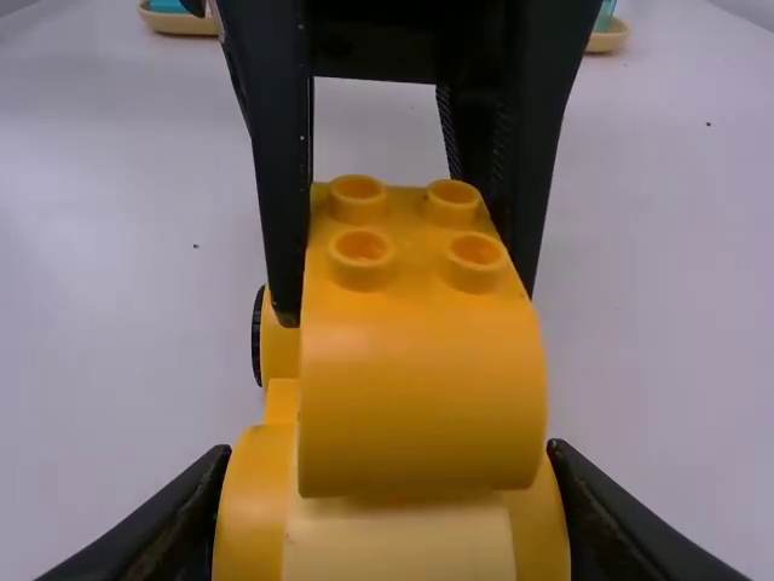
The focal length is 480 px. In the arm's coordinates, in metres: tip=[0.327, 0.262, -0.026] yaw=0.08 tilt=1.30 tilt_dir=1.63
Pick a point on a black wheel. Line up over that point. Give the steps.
Black wheel: pixel (256, 337)
Going straight down, the gripper lands at: (391, 470)
Offset right in the picture ≈ -0.031 m
Offset up in the picture ≈ 0.027 m
Picture right, in the arm's axes = (cos(yaw), sin(yaw)) = (cos(0.08), sin(0.08)) = (0.997, 0.080)
Picture up, in the arm's axes = (-sin(yaw), cos(yaw)) = (-0.080, 0.997)
Move = offset right · picture right + offset up · picture up = -0.031 · (0.997, 0.080) + 0.027 · (-0.080, 0.997) = (-0.033, 0.024) m
Goal = tip + move = (0.327, 0.262) + (-0.033, 0.024) = (0.294, 0.286) m
Length of the move = √((-0.033)² + 0.024²) = 0.041 m
Lined up already (within 0.02 m)? 0.041 ≥ 0.02, so no
